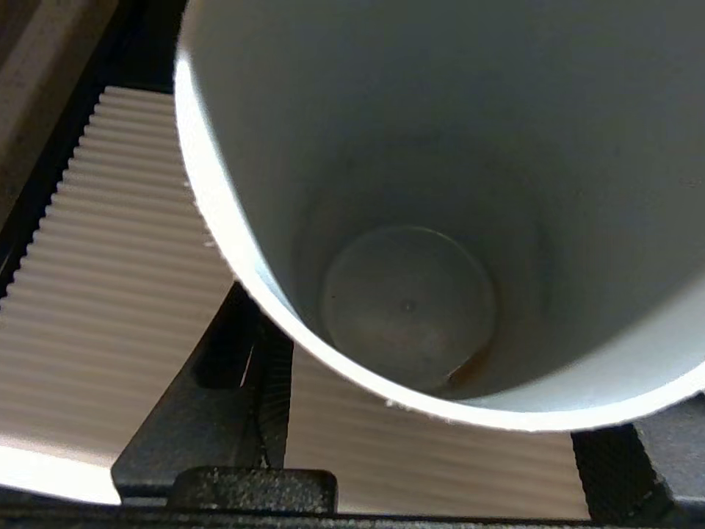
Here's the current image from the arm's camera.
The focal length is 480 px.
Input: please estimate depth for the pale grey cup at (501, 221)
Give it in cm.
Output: 11.2
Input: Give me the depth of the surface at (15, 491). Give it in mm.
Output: 142
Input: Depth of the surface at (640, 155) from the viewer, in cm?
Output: 6.8
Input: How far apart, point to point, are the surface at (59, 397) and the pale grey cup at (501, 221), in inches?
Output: 5.4
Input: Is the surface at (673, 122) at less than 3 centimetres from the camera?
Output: No
